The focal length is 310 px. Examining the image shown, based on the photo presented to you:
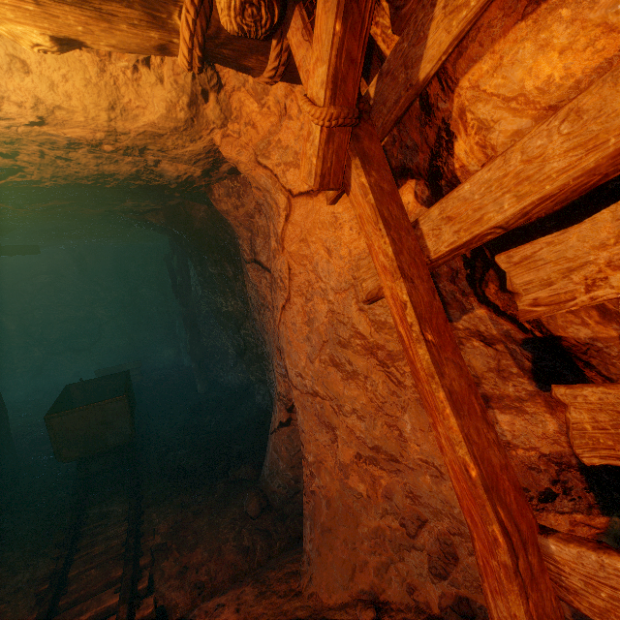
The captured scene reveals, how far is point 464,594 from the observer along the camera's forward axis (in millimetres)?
2066

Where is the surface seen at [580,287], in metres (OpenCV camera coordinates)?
(0.81, -0.07, 0.93)

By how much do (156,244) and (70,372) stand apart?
517 cm

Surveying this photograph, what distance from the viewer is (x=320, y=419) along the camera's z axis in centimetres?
309

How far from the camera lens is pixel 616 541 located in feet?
5.04

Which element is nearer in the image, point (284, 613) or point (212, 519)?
point (284, 613)

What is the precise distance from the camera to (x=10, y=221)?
5145mm

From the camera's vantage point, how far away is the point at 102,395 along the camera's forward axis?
5891 millimetres

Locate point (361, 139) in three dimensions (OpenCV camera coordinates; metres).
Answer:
(0.24, -0.81, 1.46)

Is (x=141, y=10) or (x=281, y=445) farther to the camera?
(x=281, y=445)

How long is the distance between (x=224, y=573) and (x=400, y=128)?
4.48 metres

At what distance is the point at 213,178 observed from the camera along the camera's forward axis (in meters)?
3.90

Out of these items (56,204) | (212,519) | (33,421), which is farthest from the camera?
(33,421)

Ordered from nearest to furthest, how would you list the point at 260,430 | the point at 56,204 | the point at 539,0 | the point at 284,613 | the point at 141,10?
the point at 539,0 < the point at 141,10 < the point at 284,613 < the point at 56,204 < the point at 260,430

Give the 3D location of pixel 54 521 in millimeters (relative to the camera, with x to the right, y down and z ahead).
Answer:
(-3657, 3033, 4441)

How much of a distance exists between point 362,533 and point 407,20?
3.30 metres

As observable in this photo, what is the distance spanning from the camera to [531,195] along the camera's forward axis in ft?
3.24

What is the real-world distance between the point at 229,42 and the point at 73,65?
4.89ft

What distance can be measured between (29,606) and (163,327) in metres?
9.18

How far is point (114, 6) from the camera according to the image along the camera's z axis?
4.71 feet

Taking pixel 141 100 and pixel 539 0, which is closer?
pixel 539 0

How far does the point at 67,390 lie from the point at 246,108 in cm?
556

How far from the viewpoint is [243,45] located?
5.77ft
